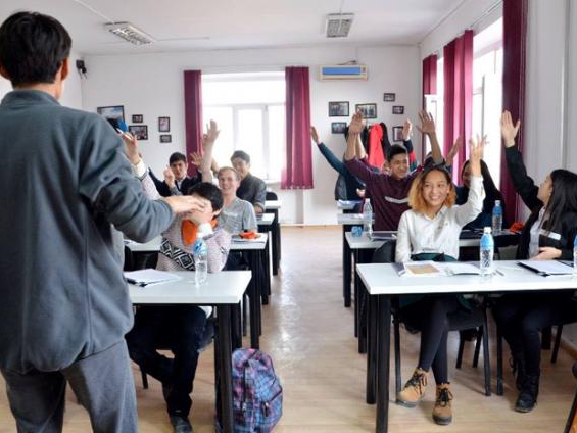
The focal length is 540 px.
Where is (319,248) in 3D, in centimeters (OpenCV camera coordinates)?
(41, 43, 727)

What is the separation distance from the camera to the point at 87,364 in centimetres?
127

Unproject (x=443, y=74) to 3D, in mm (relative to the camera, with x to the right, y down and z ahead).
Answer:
(2001, -1838, 6988)

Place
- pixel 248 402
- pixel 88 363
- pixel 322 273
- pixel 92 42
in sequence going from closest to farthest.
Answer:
pixel 88 363
pixel 248 402
pixel 322 273
pixel 92 42

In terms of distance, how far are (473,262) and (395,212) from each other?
1.18 m

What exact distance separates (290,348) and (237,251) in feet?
2.54

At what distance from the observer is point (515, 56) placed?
14.1 ft

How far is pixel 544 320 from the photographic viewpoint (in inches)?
108

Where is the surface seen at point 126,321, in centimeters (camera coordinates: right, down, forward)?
(-40, 26, 132)

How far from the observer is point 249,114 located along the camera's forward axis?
30.7ft

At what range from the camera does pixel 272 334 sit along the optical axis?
388 centimetres

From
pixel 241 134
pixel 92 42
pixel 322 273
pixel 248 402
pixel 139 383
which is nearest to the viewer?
pixel 248 402

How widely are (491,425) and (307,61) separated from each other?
7248 millimetres

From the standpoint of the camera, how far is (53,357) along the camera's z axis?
1.20m

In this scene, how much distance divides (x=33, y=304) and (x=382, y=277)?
5.28 ft

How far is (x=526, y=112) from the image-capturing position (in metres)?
4.18

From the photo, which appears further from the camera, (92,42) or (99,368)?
(92,42)

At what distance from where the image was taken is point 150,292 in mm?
2278

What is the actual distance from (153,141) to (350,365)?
22.2 feet

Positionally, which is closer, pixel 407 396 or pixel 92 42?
pixel 407 396

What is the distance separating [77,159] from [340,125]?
26.5 feet

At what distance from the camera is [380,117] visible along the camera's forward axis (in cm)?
895

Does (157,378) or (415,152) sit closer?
(157,378)
